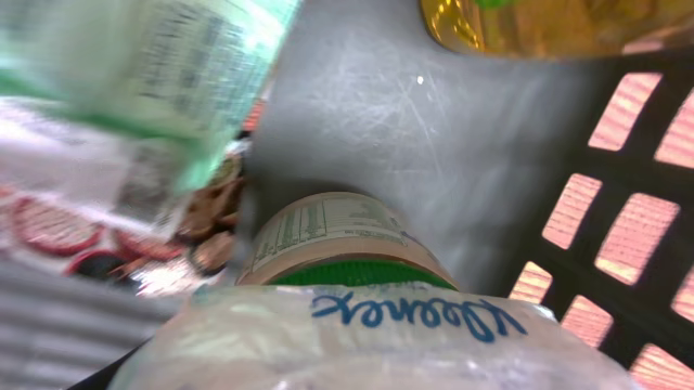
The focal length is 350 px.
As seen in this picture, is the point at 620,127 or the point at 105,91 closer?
the point at 105,91

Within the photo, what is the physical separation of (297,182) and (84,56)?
0.08 metres

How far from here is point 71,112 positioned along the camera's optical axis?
65mm

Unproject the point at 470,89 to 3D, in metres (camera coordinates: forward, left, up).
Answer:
(0.131, -0.045, 0.040)

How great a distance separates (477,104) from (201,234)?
10.8cm

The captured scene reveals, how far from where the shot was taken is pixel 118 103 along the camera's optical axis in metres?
0.07

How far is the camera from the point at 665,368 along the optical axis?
8.8 cm

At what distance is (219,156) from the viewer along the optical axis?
8.3 cm

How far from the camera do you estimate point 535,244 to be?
0.438 feet

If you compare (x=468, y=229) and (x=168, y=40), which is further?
(x=468, y=229)

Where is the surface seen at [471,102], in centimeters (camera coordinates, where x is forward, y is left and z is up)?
(13.2, -4.6, 3.5)

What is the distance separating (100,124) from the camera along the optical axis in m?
0.07

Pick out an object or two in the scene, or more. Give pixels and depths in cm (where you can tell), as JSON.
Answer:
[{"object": "green-lidded jar", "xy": [324, 234], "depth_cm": 9.2}, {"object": "tissue pack", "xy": [369, 336]}, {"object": "blurred green bottle", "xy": [163, 75], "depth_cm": 6.8}]

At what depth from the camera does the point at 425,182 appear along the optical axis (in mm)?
140

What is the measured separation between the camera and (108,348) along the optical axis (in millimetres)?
142

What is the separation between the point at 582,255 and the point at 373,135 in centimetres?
8.2

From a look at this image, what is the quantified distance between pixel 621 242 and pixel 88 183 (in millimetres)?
152

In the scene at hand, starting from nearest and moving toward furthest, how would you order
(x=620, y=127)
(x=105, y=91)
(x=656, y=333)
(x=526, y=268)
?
(x=105, y=91)
(x=656, y=333)
(x=620, y=127)
(x=526, y=268)
